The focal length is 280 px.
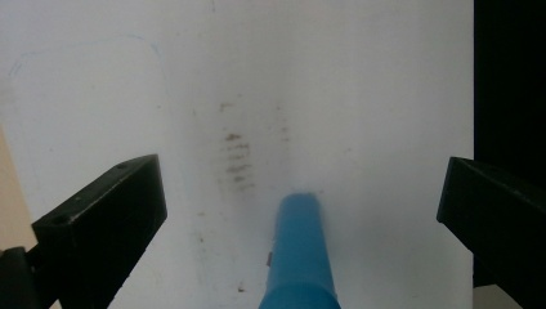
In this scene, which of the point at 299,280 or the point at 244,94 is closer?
the point at 299,280

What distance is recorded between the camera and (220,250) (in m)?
0.318

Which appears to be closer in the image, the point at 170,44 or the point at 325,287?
the point at 325,287

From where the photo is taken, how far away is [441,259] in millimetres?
297

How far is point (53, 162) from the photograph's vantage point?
0.317 metres

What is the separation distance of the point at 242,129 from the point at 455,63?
213 mm

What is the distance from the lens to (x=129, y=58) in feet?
0.950

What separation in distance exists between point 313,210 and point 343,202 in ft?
0.151

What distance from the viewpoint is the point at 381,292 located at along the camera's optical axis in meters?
0.310

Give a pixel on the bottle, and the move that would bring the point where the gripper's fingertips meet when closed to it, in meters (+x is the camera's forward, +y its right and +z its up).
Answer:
(299, 264), offset (0.059, 0.007, -0.060)

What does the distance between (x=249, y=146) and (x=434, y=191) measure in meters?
0.195

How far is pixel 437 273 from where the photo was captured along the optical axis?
0.985ft

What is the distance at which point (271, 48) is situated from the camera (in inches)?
10.77

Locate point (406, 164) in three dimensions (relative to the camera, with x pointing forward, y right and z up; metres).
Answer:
(0.281, 0.134, -0.009)

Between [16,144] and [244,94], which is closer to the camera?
[244,94]

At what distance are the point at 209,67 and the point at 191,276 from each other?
239 millimetres

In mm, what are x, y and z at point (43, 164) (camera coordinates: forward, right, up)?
(319, -265, -11)

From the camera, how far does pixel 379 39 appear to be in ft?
0.860
